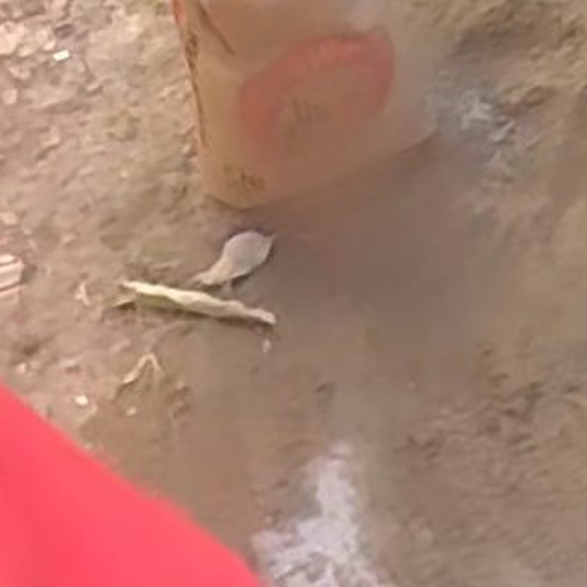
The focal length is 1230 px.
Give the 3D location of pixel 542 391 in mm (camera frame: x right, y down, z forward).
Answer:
(318, 126, 1575)

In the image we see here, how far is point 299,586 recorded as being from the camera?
1.493m

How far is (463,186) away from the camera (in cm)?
181.3

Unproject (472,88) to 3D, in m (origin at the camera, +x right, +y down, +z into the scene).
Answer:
(0.281, -0.321, 1.902)

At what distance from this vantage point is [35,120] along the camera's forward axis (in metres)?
1.969

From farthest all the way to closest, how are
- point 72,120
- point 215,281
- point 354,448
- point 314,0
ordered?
1. point 72,120
2. point 215,281
3. point 354,448
4. point 314,0

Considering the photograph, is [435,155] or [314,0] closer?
[314,0]

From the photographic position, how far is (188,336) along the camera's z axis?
169.4 centimetres

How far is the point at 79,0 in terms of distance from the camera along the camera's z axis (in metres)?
2.120

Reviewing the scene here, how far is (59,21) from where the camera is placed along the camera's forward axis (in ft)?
6.948

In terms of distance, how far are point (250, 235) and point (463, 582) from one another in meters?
0.588

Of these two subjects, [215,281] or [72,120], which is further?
[72,120]

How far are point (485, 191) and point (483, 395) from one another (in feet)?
1.178

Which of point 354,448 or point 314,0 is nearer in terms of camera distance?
point 314,0

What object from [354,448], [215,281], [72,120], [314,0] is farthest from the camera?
[72,120]

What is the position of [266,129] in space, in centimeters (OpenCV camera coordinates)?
(-3.6, -21.6, 162.0)

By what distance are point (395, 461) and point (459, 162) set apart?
0.508m

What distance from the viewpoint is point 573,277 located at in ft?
5.699

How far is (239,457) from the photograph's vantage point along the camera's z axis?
62.74 inches

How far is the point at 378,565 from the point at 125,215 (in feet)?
2.193

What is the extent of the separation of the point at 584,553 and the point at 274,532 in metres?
0.393

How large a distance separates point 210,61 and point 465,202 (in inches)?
18.73

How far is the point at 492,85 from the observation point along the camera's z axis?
6.228 feet
